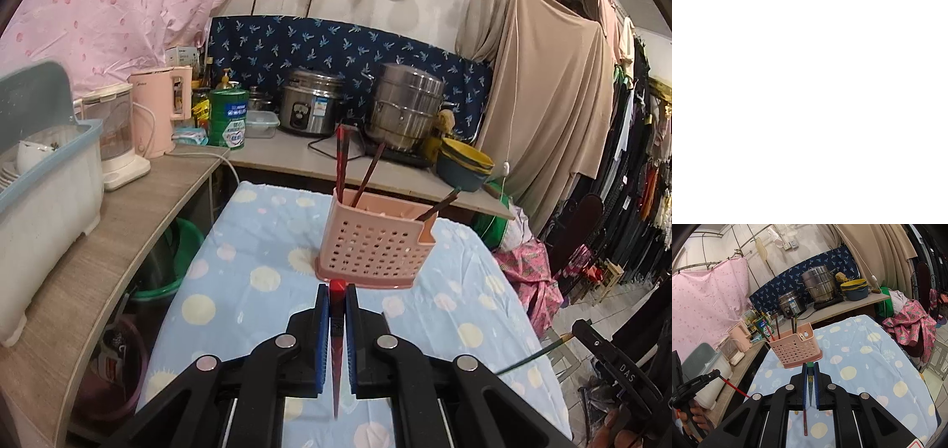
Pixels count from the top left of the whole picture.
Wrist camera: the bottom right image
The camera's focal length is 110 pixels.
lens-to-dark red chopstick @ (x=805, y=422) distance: 23.1 centimeters
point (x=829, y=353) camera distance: 43.8 centimeters
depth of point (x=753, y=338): 104.0 centimeters
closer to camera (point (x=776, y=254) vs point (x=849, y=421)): point (x=849, y=421)
